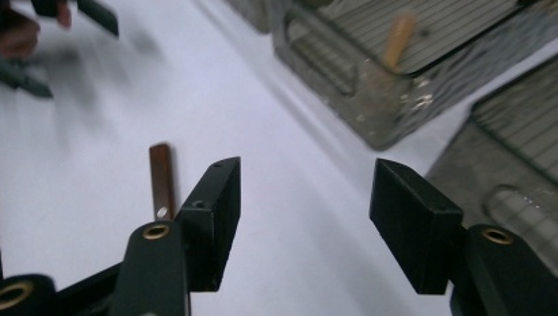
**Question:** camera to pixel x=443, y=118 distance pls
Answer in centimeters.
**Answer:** Approximately 22.7 cm.

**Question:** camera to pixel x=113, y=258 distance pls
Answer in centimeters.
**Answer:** Approximately 19.8 cm.

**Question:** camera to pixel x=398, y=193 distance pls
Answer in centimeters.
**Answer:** Approximately 8.9 cm.

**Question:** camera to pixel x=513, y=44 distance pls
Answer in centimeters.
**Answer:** Approximately 20.8 cm.

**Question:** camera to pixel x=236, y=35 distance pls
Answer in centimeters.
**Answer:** Approximately 31.0 cm.

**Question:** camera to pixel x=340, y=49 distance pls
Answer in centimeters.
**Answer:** Approximately 18.6 cm.

